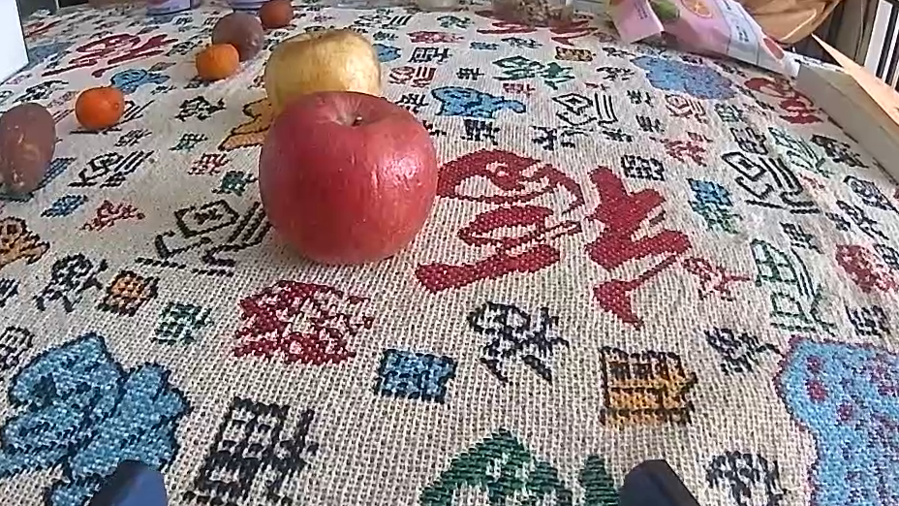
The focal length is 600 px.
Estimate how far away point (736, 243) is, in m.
0.237
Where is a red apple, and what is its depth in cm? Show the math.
Location: (351, 169)
Edge pixels: (260, 177), (436, 177)
Apparent size = 436 - 260 = 176 px
True size ≈ 6.1 cm
Distance from the camera = focal length × true size / apparent size = 600 × 6.1 / 176 = 20.8 cm
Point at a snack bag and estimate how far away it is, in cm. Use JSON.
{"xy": [684, 15], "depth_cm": 44.2}
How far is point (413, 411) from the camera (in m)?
0.171
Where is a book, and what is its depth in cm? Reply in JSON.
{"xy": [862, 116], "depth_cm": 33.5}
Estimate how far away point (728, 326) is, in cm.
19.6
